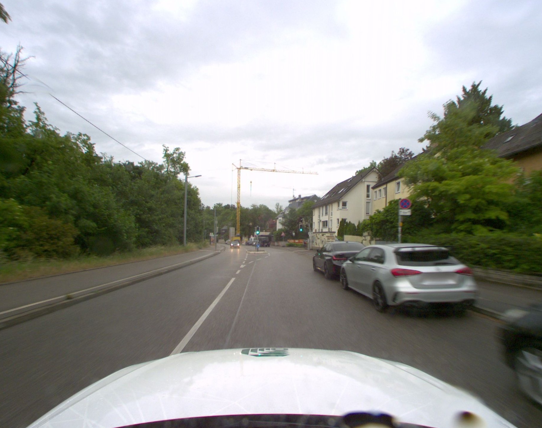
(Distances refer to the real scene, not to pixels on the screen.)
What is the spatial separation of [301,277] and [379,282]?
223 inches

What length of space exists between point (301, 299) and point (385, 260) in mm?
2234

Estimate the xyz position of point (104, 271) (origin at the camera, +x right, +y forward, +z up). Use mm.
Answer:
(-7142, 12007, -2457)

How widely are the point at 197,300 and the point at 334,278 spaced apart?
19.1 ft

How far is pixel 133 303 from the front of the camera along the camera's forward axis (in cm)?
685

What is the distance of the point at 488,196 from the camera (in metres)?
13.0

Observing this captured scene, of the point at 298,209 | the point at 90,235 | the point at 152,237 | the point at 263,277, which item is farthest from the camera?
the point at 298,209

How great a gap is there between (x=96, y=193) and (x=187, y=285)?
12.9m

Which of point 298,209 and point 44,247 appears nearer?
point 44,247

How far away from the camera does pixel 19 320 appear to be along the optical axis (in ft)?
17.1

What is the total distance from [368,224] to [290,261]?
612 centimetres

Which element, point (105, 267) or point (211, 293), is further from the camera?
point (105, 267)

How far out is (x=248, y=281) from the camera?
10299mm

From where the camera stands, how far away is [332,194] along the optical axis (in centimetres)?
5589

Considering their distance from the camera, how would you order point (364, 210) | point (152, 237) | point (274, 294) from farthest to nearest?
1. point (364, 210)
2. point (152, 237)
3. point (274, 294)

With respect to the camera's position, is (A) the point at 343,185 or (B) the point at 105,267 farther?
(A) the point at 343,185

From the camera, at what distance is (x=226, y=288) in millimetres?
8890

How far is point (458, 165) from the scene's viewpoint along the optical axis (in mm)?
13907

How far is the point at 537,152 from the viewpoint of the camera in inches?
833

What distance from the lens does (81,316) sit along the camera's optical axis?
5.51 m

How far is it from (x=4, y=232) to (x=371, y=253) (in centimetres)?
1405

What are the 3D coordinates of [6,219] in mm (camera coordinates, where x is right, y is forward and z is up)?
(-11158, 11785, -224)

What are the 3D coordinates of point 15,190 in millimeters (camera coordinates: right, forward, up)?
(-14122, 15589, 1276)
